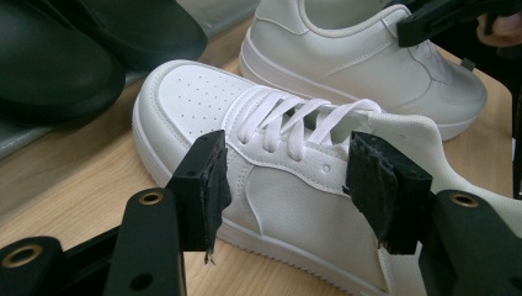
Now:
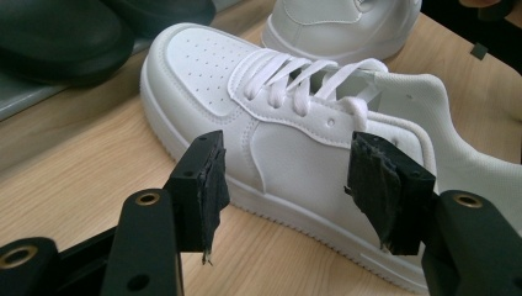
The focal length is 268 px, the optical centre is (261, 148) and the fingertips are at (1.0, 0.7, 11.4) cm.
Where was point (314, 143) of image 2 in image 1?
[309, 188]
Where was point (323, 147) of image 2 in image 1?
[318, 192]
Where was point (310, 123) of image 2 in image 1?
[306, 169]
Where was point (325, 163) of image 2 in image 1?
[321, 207]
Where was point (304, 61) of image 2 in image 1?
[298, 100]
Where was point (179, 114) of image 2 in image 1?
[172, 156]
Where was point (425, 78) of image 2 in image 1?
[418, 119]
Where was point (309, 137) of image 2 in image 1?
[305, 182]
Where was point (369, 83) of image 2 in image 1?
[363, 123]
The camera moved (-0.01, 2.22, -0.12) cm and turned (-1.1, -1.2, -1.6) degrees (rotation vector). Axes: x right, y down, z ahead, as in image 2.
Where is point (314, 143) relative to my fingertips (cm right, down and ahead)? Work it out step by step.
In image 1: (309, 188)
Lens distortion: small
With the camera's turn undone = (309, 188) rotated by (1.1, 1.2, 1.6) degrees = (314, 184)
Shift in y = 184 - 143 = 41 px
Pixels from centre = 184 - 148 = 36 px
Depth = (focal length * move down - pixels from centre * move ahead) / shift = (268 * 2.22 - 36 * (-0.12)) / 41 = (594.96 - (-4.32)) / 41 = 599.28 / 41 = 14.6 cm
Right of the camera = (x - centre x) * depth / focal length = (314 - 261) * 14.6 / 268 = 2.9 cm
Down from the camera = (y - centre y) * depth / focal length = (143 - 148) * 14.6 / 268 = -0.3 cm
Offset = (right, down, depth) - fingertips = (2.9, -0.3, 14.6) - (1.0, 0.7, 11.4) = (1.9, -1.0, 3.2) cm
If I closed now, would that point be between the fingertips? no
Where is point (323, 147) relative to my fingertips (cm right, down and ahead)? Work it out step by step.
In image 1: (318, 192)
Lens distortion: small
With the camera's turn undone = (318, 192) rotated by (1.1, 1.2, 1.6) degrees = (323, 189)
Shift in y = 189 - 147 = 42 px
Pixels from centre = 189 - 148 = 41 px
Depth = (focal length * move down - pixels from centre * move ahead) / shift = (268 * 2.22 - 41 * (-0.12)) / 42 = (594.96 - (-4.92)) / 42 = 599.88 / 42 = 14.3 cm
Right of the camera = (x - centre x) * depth / focal length = (323 - 261) * 14.3 / 268 = 3.3 cm
Down from the camera = (y - centre y) * depth / focal length = (147 - 148) * 14.3 / 268 = -0.1 cm
Offset = (right, down, depth) - fingertips = (3.3, -0.1, 14.3) - (1.0, 0.7, 11.4) = (2.3, -0.8, 2.9) cm
If I closed now, would that point be between the fingertips? no
